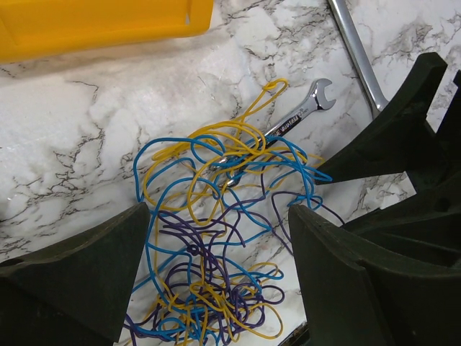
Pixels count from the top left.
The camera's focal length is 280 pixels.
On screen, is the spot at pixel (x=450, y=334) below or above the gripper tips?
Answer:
Below.
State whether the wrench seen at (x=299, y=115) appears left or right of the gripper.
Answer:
Right.
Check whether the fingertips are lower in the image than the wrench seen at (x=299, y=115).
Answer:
Yes.
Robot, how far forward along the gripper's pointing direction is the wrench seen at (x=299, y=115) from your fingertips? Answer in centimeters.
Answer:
11.9 centimeters.
